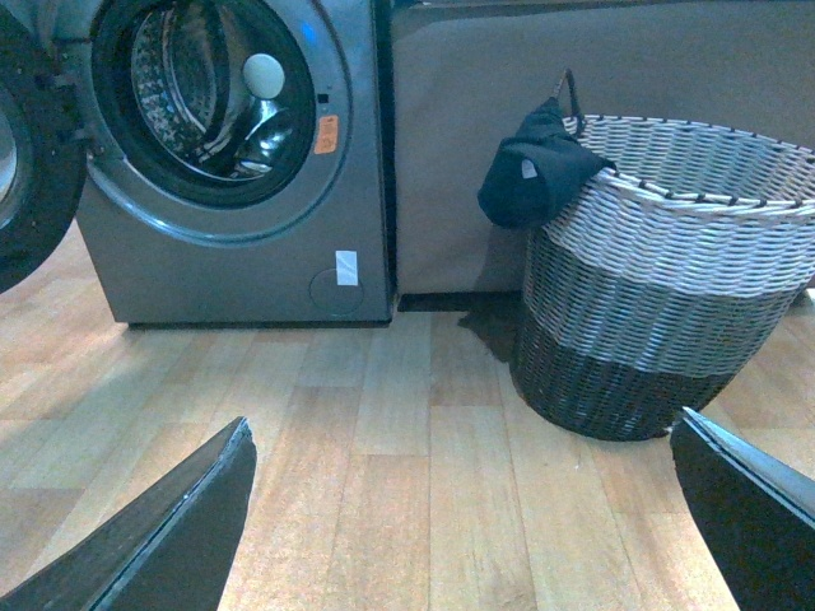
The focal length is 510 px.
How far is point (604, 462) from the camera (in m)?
0.76
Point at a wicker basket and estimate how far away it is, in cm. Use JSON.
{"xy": [666, 274], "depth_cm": 63.6}
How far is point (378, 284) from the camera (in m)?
1.02
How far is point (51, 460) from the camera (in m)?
0.80
